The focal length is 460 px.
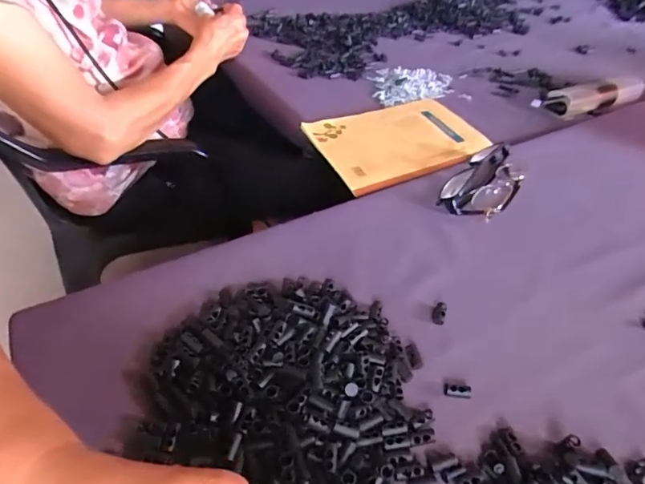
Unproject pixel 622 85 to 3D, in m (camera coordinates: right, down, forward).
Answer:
(0.467, -0.244, 0.709)

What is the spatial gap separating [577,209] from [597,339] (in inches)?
8.07

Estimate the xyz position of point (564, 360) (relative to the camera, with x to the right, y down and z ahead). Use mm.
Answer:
(194, 96, 366)

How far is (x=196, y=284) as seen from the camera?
0.390 meters

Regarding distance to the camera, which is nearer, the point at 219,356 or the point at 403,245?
the point at 219,356

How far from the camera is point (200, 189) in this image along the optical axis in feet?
2.296

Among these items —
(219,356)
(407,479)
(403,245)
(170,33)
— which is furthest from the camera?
(170,33)

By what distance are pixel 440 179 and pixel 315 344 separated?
0.269m

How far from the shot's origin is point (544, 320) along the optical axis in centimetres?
39.1

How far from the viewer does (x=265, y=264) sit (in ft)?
1.327

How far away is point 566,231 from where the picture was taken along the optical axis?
50.9 cm

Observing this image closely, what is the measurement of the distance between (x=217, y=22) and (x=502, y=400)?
0.643 m

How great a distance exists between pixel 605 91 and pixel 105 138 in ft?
2.336

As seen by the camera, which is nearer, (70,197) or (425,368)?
(425,368)

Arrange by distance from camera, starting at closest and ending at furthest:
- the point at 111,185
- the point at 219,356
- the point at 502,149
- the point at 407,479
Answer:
the point at 407,479 → the point at 219,356 → the point at 502,149 → the point at 111,185

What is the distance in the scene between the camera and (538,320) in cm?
39.0

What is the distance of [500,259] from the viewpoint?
0.438 meters

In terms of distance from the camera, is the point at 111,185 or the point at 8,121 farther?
the point at 111,185

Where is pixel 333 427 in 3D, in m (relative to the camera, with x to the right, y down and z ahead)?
(0.007, 0.121, 0.296)

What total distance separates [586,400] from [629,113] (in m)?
0.507

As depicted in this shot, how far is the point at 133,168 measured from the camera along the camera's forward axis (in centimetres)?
68.6

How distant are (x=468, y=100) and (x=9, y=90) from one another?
1.985 feet

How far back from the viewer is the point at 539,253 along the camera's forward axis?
453 millimetres
